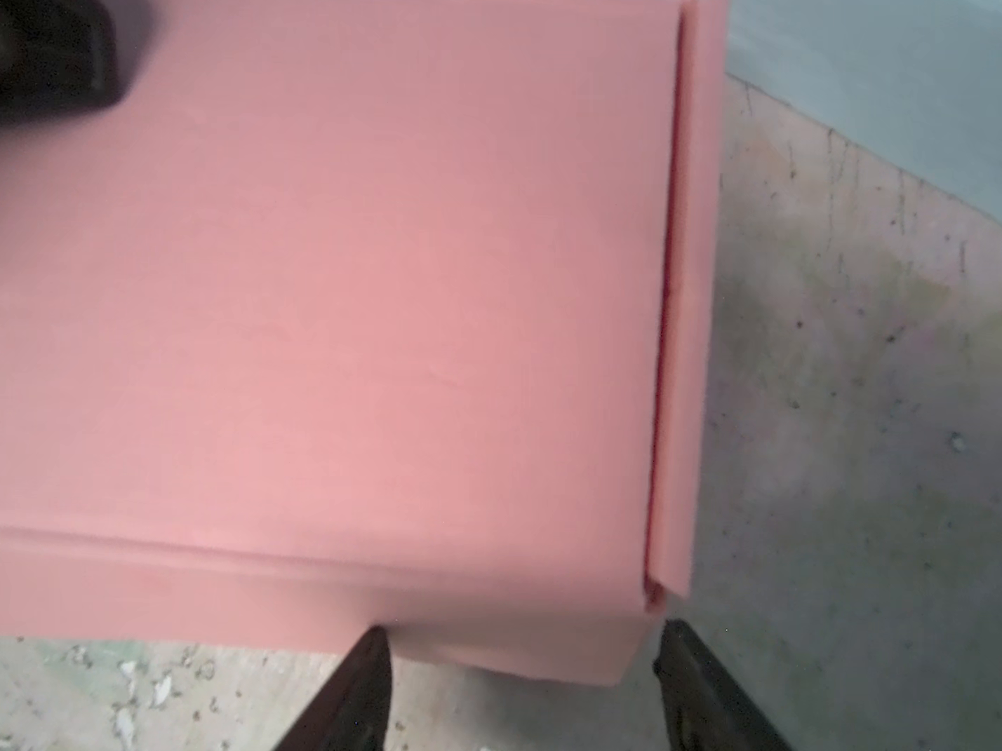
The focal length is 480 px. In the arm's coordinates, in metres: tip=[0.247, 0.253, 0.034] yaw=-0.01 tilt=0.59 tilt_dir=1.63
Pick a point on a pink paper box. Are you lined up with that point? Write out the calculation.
Pink paper box: at (272, 374)
Spot straight below the gripper: (515, 649)
Error right in the picture ≈ -0.040 m
Error up in the picture ≈ 0.049 m
Picture right, in the arm's axes = (cos(yaw), sin(yaw)) = (cos(-0.01), sin(-0.01)) = (1.000, -0.010)
Picture up, in the arm's axes = (-sin(yaw), cos(yaw)) = (0.010, 1.000)
Move = error right × picture right + error up × picture up = -0.040 × (1.000, -0.010) + 0.049 × (0.010, 1.000) = (-0.040, 0.049) m
New position = tip + move = (0.247, 0.253) + (-0.040, 0.049) = (0.207, 0.302) m
Length of the move = √((-0.040)² + 0.049²) = 0.063 m
Lined up (within 0.02 m)? 0.063 ≥ 0.02, so no
